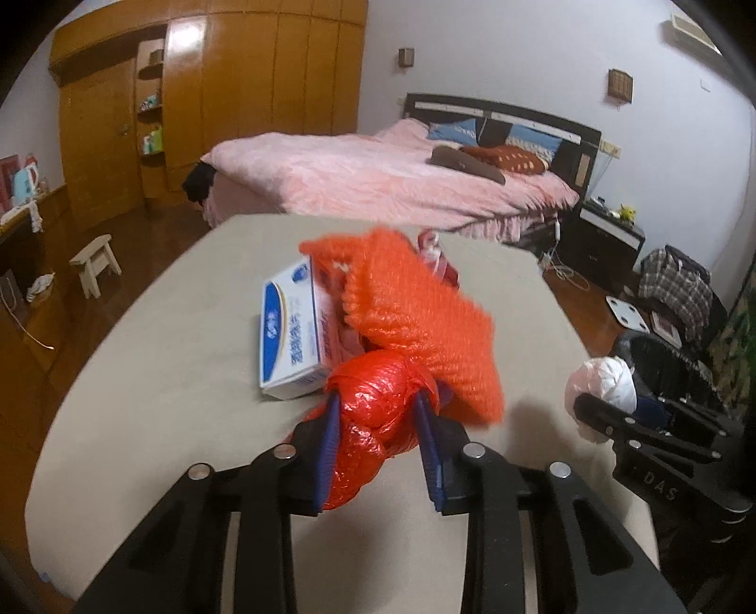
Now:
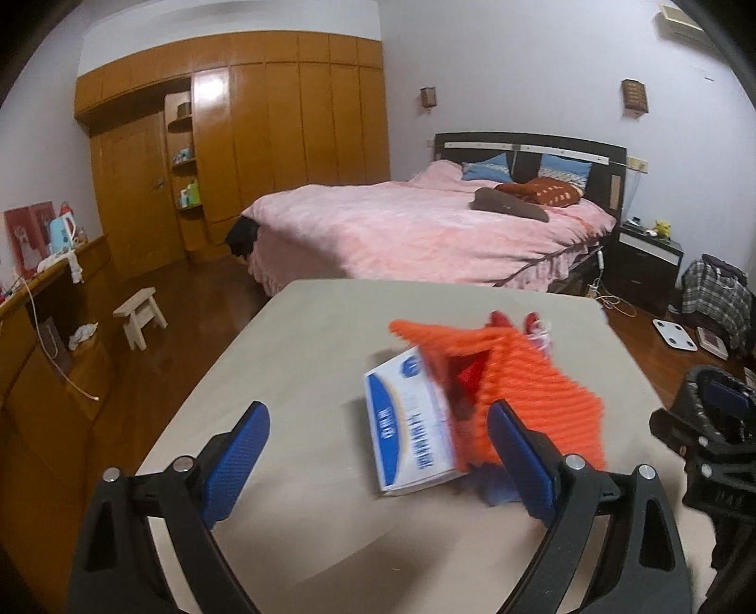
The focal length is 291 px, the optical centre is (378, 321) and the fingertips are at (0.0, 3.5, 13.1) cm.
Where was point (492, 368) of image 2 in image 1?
[360, 264]
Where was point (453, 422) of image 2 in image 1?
[333, 326]
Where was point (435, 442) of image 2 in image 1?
[307, 339]
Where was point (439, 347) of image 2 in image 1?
[327, 256]
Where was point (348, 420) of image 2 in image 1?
[251, 331]
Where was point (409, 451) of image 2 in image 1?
[285, 349]
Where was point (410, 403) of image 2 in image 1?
[294, 305]
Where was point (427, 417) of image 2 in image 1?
[305, 317]
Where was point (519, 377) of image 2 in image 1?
[392, 277]
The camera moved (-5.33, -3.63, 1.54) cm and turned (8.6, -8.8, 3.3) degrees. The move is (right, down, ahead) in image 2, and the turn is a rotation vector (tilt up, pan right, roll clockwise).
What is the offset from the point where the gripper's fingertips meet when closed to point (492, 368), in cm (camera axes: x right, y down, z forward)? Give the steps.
Match in image 1: (360, 264)
Lens distortion: too large to triangulate
Depth by eye ≈ 16.7 cm
Right of the camera ≈ 7.0 cm
Down from the camera ≈ 2.9 cm
From the fingertips = (right, down, depth) - fingertips = (7.0, 2.9, 16.7) - (0.0, 3.5, 13.1) = (7.0, -0.6, 3.6) cm
Is that point where the fingertips would close? no
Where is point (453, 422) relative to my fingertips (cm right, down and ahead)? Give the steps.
Match in image 1: (333, 326)
Lens distortion: too large to triangulate
Depth by eye ≈ 17.6 cm
Right of the camera ≈ 4.9 cm
Down from the camera ≈ 6.5 cm
From the fingertips = (right, down, depth) - fingertips = (4.9, 6.5, 17.6) - (0.0, 3.5, 13.1) = (4.9, 3.0, 4.5) cm
Is that point where the fingertips would close? no
